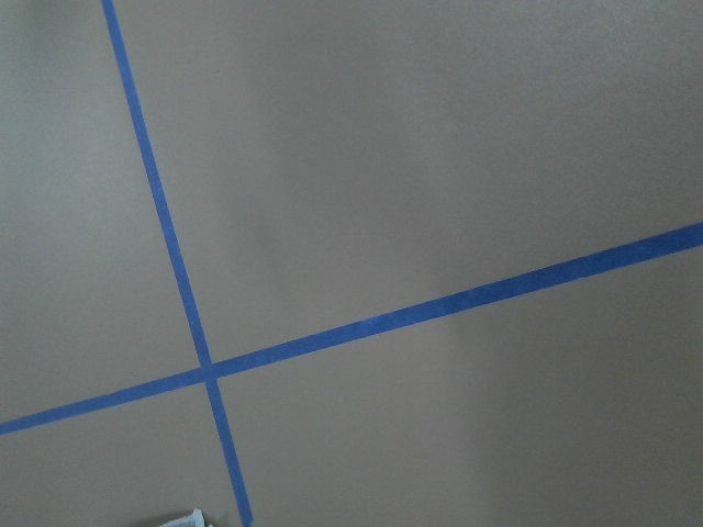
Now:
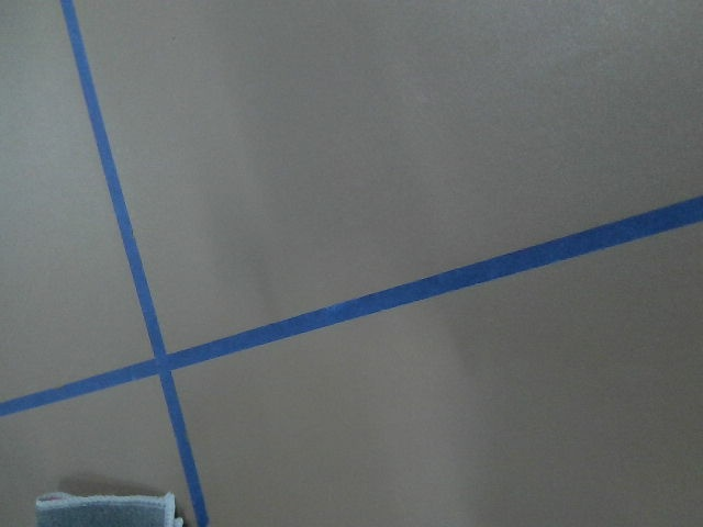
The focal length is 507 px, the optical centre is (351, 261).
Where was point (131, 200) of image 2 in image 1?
[178, 220]
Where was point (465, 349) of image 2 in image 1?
[494, 359]
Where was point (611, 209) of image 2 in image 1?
[630, 230]
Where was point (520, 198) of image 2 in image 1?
[544, 219]
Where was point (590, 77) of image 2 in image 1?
[609, 109]
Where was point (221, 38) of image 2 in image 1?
[263, 72]
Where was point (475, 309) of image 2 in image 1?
[503, 322]
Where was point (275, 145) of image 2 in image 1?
[314, 170]
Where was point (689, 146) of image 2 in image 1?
[702, 172]
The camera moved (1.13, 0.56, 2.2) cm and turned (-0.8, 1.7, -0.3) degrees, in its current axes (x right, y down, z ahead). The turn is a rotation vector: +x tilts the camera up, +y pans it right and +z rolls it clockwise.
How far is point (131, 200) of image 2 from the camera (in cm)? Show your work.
In image 1: (178, 220)
Lens distortion: small
Without the rotation = (178, 220) rotated by (0.8, -1.7, 0.3) degrees = (161, 211)
Disparity in x = 161 - 131 = 30 px
Pixels from centre = 161 - 351 = -190 px
Depth = (focal length · move right - pixels from centre · move ahead) / disparity = (507 · 1.13 - (-190) · 2.2) / 30 = (572.91 - (-418)) / 30 = 990.91 / 30 = 33.0 cm
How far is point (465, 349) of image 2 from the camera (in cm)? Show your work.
In image 1: (494, 359)
Lens distortion: small
Without the rotation = (494, 359) rotated by (0.8, -1.7, 0.3) degrees = (477, 352)
Disparity in x = 477 - 465 = 12 px
Pixels from centre = 477 - 351 = 126 px
Depth = (focal length · move right - pixels from centre · move ahead) / disparity = (507 · 1.13 - 126 · 2.2) / 12 = (572.91 - 277.2) / 12 = 295.71 / 12 = 24.6 cm
